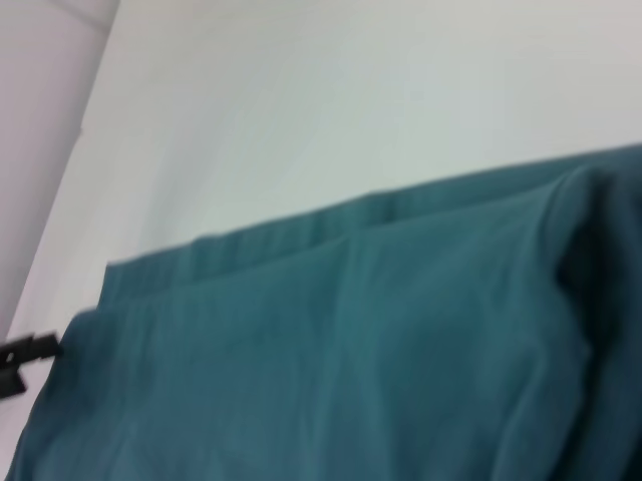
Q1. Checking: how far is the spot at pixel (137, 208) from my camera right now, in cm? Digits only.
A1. 60.5

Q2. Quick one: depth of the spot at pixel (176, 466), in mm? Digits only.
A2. 360

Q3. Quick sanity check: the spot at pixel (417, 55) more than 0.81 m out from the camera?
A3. No.

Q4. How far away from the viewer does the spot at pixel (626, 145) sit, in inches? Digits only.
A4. 8.8

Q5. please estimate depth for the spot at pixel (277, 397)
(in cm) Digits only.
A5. 31.3

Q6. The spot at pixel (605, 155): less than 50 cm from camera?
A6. Yes.

